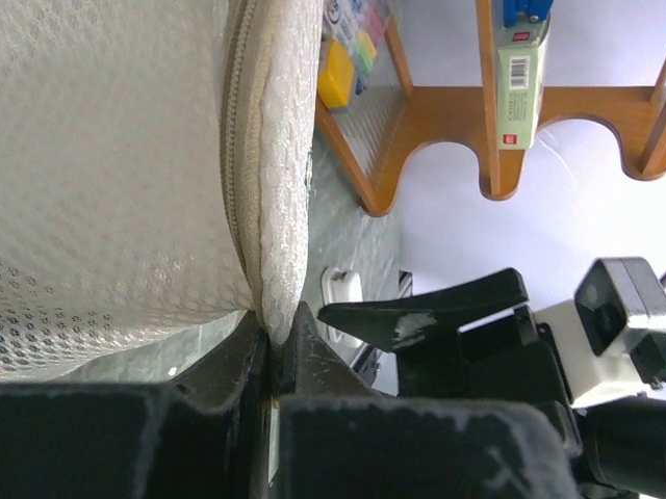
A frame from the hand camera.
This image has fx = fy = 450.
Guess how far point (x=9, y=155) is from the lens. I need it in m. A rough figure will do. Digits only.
0.13
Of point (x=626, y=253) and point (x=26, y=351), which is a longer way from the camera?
point (x=626, y=253)
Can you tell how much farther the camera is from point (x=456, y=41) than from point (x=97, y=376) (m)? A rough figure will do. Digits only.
0.38
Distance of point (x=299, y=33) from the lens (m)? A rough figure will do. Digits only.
0.11
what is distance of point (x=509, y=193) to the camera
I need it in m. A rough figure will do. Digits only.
0.51
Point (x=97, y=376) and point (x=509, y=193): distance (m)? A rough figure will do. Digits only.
0.44
